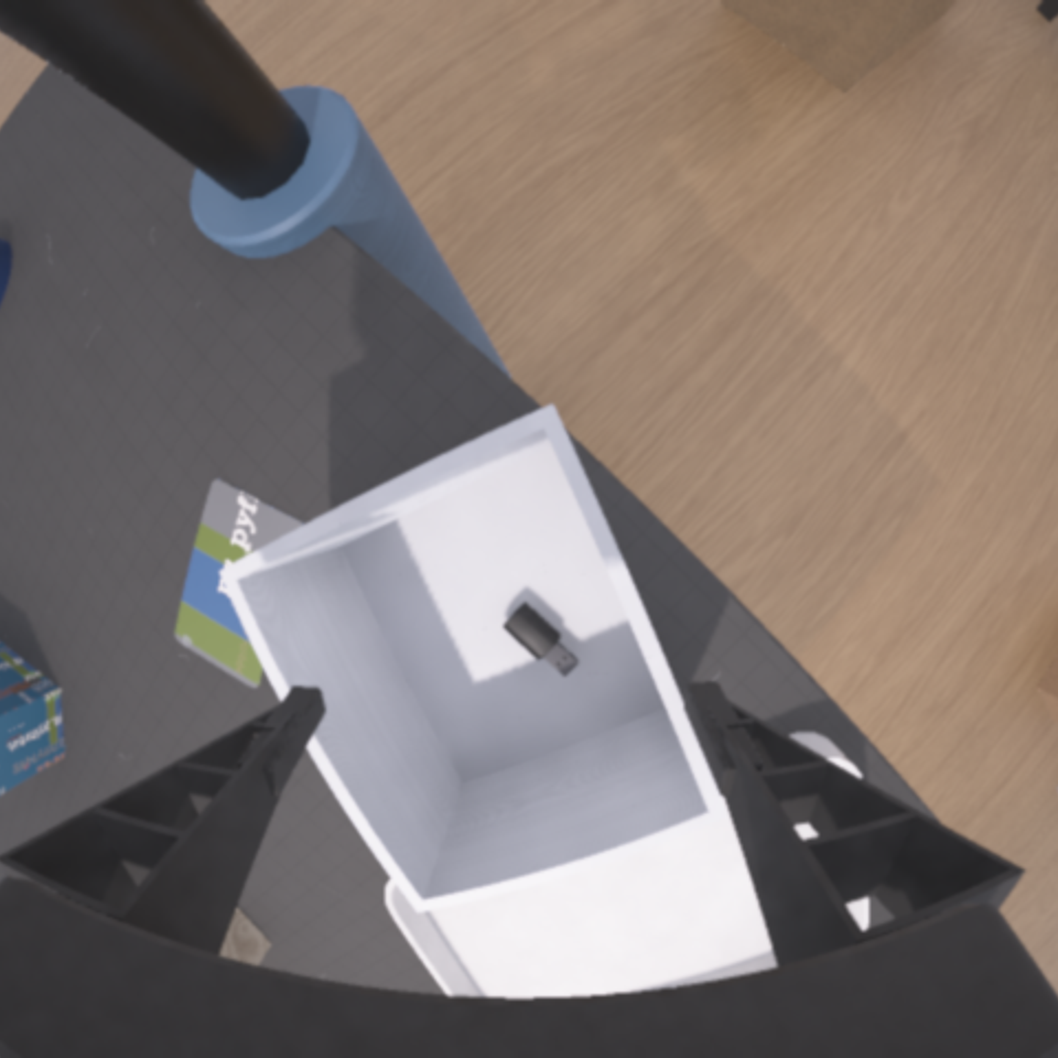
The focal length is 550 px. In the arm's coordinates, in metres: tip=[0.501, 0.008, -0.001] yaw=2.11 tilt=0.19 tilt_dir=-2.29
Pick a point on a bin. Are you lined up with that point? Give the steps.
Bin: pixel (459, 691)
Where the gripper would land: (523, 625)
Gap right in the image ≈ -0.028 m
Gap up in the image ≈ -0.031 m
Image right, in the arm's axes = (cos(yaw), sin(yaw)) = (cos(2.11), sin(2.11)) = (-0.513, 0.858)
Image up, in the arm's axes = (-sin(yaw), cos(yaw)) = (-0.858, -0.513)
Move = gap right * image right + gap up * image up = -0.028 * (-0.513, 0.858) + (-0.031) * (-0.858, -0.513) = (0.041, -0.008) m
Target = tip + move = (0.501, 0.008) + (0.041, -0.008) = (0.542, 0.000) m
Length of the move = sqrt(0.041^2 + (-0.008)^2) = 0.042 m
Lined up (within 0.02 m)? 0.042 >= 0.02, so no
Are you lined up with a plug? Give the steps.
Plug: pixel (541, 638)
Where the gripper would land: (523, 625)
Gap right in the image ≈ 0.008 m
Gap up in the image ≈ -0.005 m
Image right, in the arm's axes = (cos(yaw), sin(yaw)) = (cos(2.11), sin(2.11)) = (-0.513, 0.858)
Image up, in the arm's axes = (-sin(yaw), cos(yaw)) = (-0.858, -0.513)
Move = gap right * image right + gap up * image up = 0.008 * (-0.513, 0.858) + (-0.005) * (-0.858, -0.513) = (0.000, 0.009) m
Target = tip + move = (0.501, 0.008) + (0.000, 0.009) = (0.501, 0.017) m
Length of the move = sqrt(0.000^2 + 0.009^2) = 0.009 m
Lined up (within 0.02 m)? 0.009 < 0.02, so yes
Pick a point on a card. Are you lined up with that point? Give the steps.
Card: pixel (203, 589)
Where the gripper would land: (523, 625)
Gap right in the image ≈ -0.153 m
Gap up in the image ≈ 0.010 m
Image right, in the arm's axes = (cos(yaw), sin(yaw)) = (cos(2.11), sin(2.11)) = (-0.513, 0.858)
Image up, in the arm's axes = (-sin(yaw), cos(yaw)) = (-0.858, -0.513)
Move = gap right * image right + gap up * image up = -0.153 * (-0.513, 0.858) + 0.010 * (-0.858, -0.513) = (0.070, -0.136) m
Target = tip + move = (0.501, 0.008) + (0.070, -0.136) = (0.571, -0.128) m
Length of the move = sqrt(0.070^2 + (-0.136)^2) = 0.153 m
Lined up (within 0.02 m)? 0.153 >= 0.02, so no
